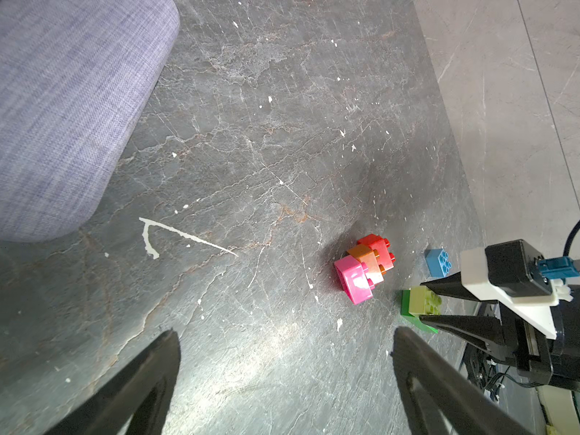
Prompt: Give the depth of the point at (364, 109) relative to the camera. (Unit: inches) Reply in plain English.
Response: 13.8 inches or so.

Prompt: Relative to the camera, is the point at (520, 50) farther off than the point at (219, 58)?
Response: yes

Prompt: The point at (256, 195) is how far from the camera in inches? Reply in plain English.
Response: About 8.0 inches.

